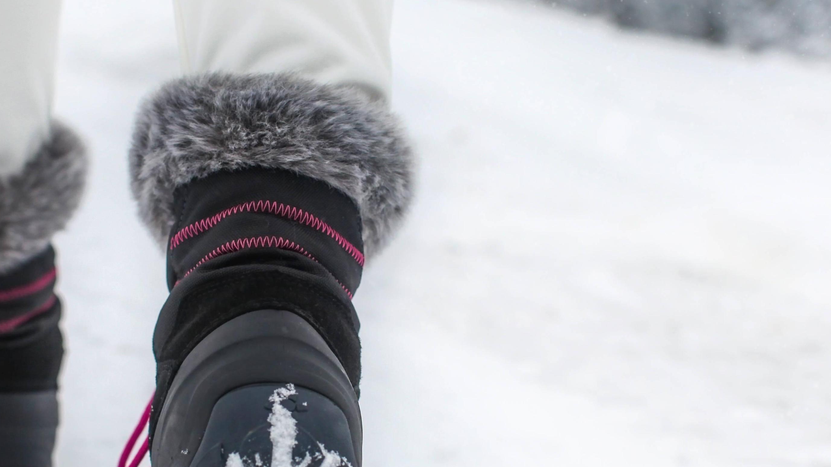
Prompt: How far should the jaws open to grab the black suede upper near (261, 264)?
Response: 11.5 cm

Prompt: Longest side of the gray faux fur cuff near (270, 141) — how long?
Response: 14.9 cm

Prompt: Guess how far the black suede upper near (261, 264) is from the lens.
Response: 74.6 cm

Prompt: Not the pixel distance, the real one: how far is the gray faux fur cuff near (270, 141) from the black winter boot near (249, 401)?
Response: 16.2 cm

